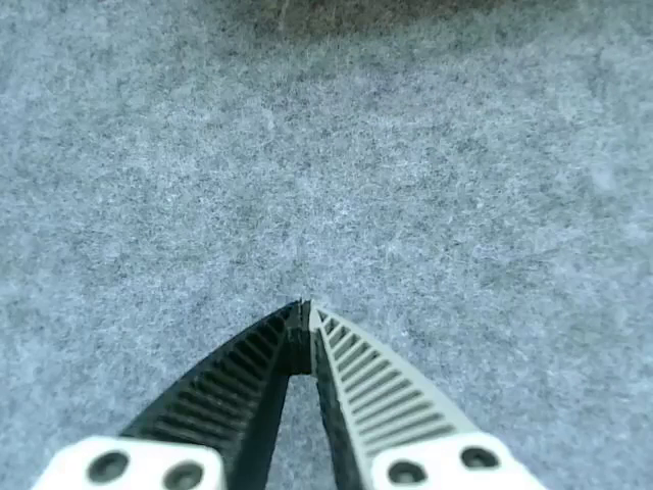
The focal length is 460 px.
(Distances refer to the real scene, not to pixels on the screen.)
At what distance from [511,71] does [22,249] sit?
0.157 m

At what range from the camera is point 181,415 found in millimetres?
86

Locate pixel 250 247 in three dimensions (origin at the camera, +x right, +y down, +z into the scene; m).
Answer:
(-0.023, 0.001, 0.138)

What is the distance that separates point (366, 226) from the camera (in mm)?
135

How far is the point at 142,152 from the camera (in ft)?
0.469

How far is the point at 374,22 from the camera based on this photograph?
0.141 metres

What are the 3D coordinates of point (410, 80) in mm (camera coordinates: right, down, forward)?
(25, -49, 138)

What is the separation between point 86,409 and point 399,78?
0.135m

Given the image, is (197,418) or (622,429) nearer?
(197,418)

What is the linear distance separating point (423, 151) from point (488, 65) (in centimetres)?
3.2

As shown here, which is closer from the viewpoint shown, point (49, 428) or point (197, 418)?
point (197, 418)

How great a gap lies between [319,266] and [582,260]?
2.90 inches

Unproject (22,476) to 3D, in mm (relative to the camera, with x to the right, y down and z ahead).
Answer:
(-90, 69, 135)

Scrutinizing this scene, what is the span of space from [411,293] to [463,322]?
0.016 meters

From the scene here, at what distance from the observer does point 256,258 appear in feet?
0.451

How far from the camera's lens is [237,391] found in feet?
0.310

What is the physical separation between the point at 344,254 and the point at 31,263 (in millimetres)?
96

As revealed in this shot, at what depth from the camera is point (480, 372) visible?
0.424 ft

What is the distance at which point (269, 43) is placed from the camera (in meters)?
0.143

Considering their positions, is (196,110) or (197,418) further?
(196,110)

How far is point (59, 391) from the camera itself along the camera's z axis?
5.39 inches
